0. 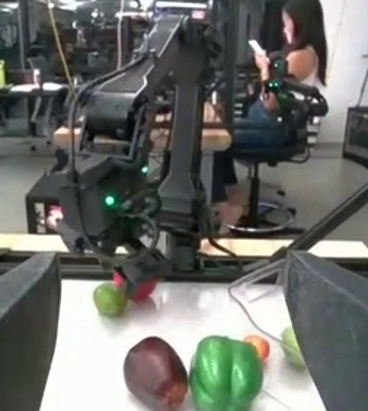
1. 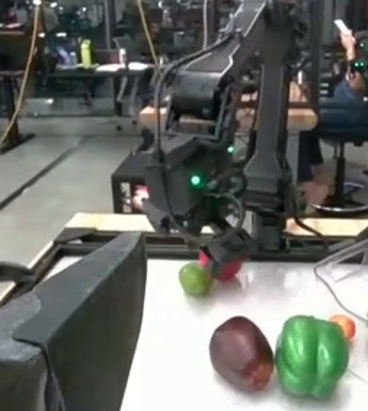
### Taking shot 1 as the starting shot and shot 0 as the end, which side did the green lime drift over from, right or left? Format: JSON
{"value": "right"}

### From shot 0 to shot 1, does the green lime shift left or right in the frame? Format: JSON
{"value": "right"}

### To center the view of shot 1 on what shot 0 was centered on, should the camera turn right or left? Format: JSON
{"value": "right"}

